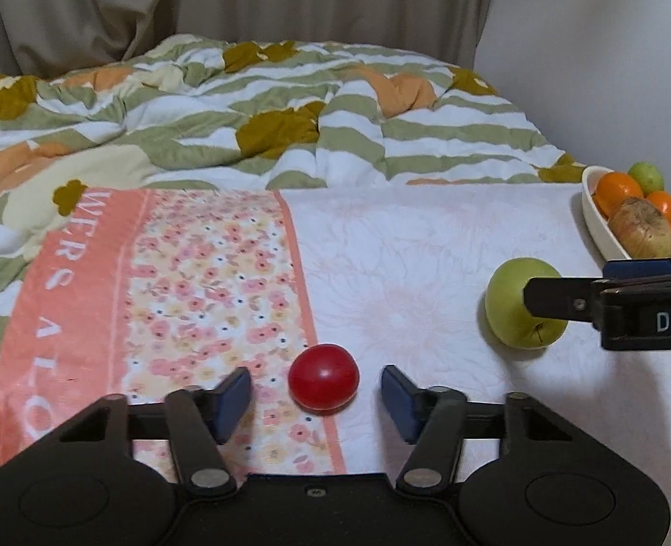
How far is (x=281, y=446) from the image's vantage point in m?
0.156

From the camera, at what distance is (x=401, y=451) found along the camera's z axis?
160mm

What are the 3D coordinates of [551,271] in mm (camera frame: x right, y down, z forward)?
(125, -2, 183)

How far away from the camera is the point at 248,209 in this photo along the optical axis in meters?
0.253

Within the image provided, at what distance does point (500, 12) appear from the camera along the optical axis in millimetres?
939

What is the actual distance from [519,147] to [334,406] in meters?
0.811

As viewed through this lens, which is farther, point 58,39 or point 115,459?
point 58,39

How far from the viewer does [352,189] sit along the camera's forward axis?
1.033 ft

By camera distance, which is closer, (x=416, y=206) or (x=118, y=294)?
(x=118, y=294)

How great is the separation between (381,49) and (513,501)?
4.312 feet

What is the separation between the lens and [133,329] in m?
0.180

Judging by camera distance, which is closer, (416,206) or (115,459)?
(115,459)

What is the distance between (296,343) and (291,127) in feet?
1.702

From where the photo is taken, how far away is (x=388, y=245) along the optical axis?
242 mm

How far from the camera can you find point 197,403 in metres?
0.099

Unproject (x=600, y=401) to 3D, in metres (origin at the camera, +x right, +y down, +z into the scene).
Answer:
(0.182, 0.084, 0.185)

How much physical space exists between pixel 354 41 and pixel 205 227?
1.276 meters

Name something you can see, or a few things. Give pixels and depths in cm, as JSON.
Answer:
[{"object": "small red round fruit", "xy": [323, 377], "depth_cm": 15.7}, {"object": "rumpled green-striped quilt", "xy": [229, 115], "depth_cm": 64.2}, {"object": "green apple", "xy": [517, 303], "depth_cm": 17.7}]
